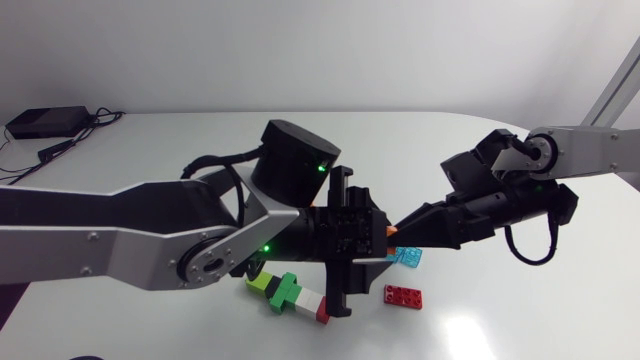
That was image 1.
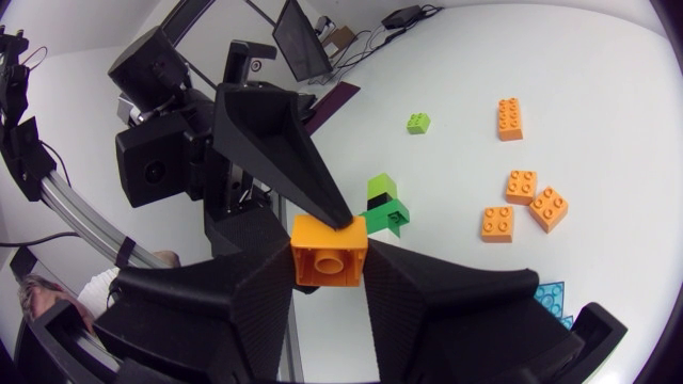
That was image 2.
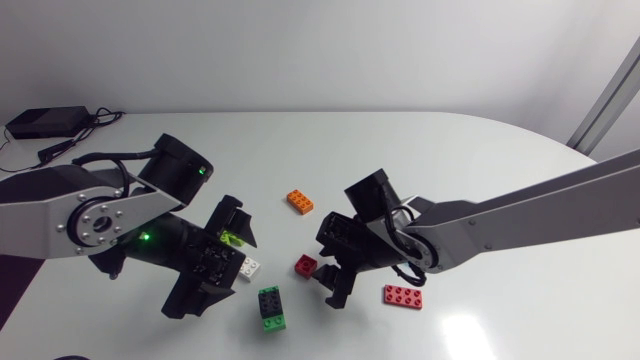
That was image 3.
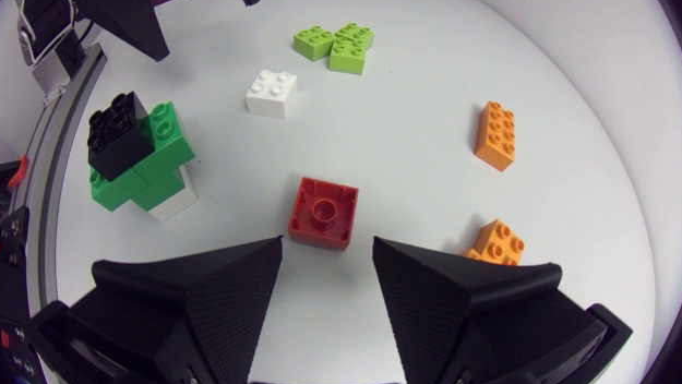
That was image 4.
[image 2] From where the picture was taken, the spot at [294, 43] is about 107.8 cm away.
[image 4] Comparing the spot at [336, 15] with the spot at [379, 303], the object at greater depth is the spot at [336, 15].
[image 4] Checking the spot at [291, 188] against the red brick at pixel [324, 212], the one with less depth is the red brick at pixel [324, 212].
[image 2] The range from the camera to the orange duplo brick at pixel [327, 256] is 9.7 cm.
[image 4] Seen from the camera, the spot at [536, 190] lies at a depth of 18.1 cm.
